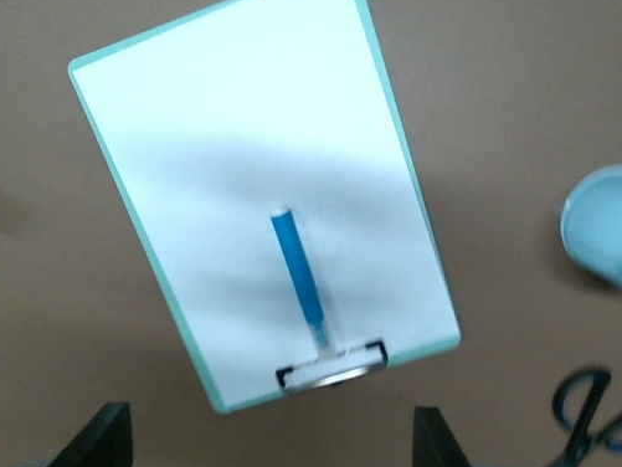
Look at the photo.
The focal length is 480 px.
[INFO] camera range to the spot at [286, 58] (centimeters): 35.1
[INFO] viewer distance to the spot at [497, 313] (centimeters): 39.4
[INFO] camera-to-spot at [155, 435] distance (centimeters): 42.8
